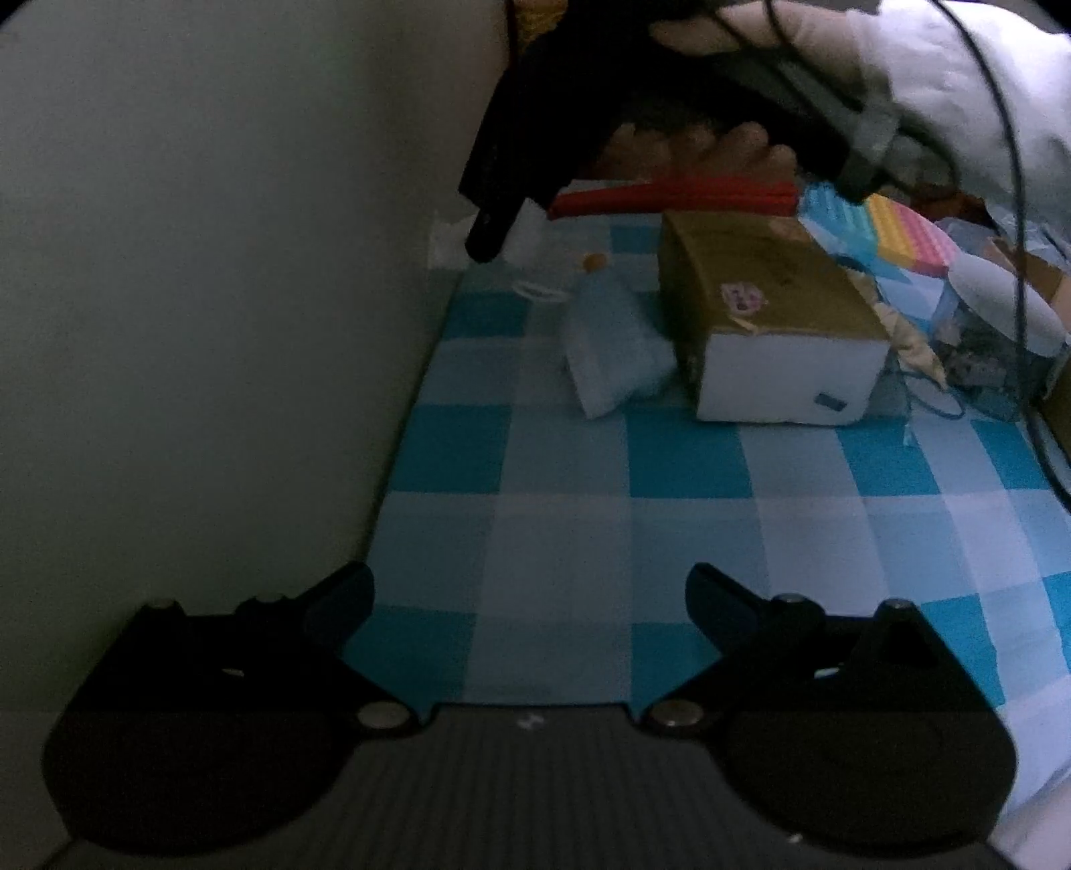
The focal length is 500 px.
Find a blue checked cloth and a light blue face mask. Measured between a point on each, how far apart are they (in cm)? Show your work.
Blue checked cloth: at (537, 542), depth ~ 19.3 cm
Light blue face mask: at (619, 357), depth ~ 22.4 cm
Offset across the image ~ 8.7 cm
Depth offset = 22.4 - 19.3 = 3.1 cm
Total distance = sqrt(offset across the image**2 + depth offset**2) = sqrt(8.7**2 + 3.1**2) = 9.2 cm
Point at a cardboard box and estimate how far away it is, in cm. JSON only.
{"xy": [775, 336], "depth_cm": 18.5}
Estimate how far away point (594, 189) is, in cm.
41.5
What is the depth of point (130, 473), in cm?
8.4
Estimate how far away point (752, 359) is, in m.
0.194
